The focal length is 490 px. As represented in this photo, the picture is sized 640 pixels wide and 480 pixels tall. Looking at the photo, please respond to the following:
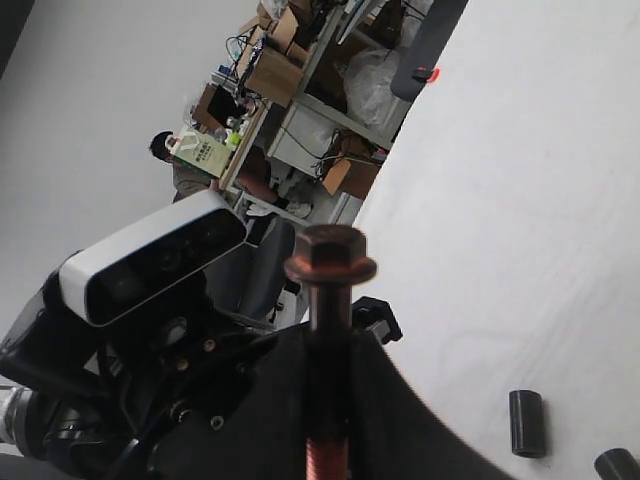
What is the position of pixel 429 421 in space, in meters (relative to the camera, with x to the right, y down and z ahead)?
(0.017, 0.033, 0.079)

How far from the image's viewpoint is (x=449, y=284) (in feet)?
1.37

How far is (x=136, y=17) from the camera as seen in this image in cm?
329.7

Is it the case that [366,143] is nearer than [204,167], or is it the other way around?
[366,143]

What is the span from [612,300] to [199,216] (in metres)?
0.23

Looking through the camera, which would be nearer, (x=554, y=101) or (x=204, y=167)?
(x=554, y=101)

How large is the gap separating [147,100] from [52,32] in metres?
0.75

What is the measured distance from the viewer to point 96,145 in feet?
11.17

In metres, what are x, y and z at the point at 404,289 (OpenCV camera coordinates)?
(0.076, 0.071, 0.478)

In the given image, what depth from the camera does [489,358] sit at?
0.34 meters

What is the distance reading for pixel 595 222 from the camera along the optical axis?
1.024ft

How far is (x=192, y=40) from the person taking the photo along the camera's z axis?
3.37 metres

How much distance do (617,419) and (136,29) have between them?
3.65m

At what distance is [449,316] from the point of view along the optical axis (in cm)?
39.8

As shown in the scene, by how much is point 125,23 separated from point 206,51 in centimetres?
54.9

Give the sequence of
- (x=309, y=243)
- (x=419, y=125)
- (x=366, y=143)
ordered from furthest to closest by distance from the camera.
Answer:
(x=366, y=143), (x=419, y=125), (x=309, y=243)

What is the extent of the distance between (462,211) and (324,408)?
1.213 ft

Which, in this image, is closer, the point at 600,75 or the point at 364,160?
the point at 600,75

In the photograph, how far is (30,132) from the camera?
133.06 inches

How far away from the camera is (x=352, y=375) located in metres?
0.10

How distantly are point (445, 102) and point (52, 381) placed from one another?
498mm

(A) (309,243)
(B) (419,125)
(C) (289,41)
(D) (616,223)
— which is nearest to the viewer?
(A) (309,243)

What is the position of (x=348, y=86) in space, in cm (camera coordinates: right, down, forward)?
(10.8, -64.5, 240.9)
